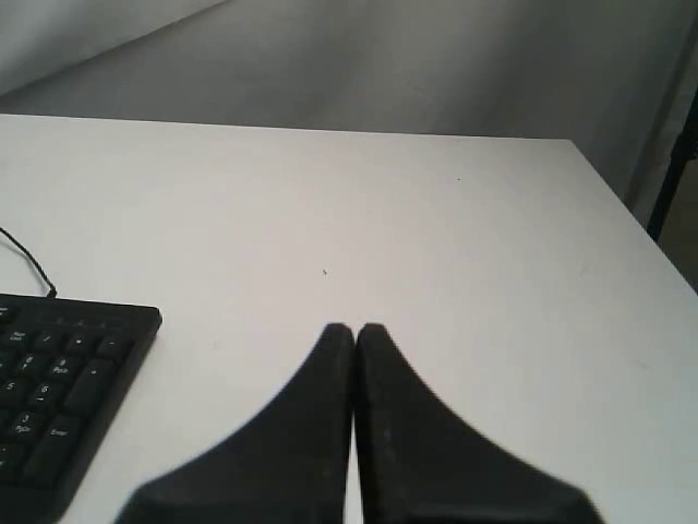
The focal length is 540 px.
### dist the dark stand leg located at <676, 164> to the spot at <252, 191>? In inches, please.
27.5 inches

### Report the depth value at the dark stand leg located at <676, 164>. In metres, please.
0.857 metres

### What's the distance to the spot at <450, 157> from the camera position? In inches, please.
24.4 inches

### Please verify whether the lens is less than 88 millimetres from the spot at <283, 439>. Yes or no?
Yes

